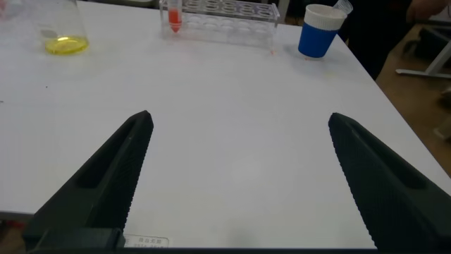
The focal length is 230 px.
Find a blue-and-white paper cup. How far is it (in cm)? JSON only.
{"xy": [325, 17], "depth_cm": 41.5}
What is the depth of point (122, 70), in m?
0.395
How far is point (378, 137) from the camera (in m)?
0.332
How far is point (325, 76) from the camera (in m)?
0.441
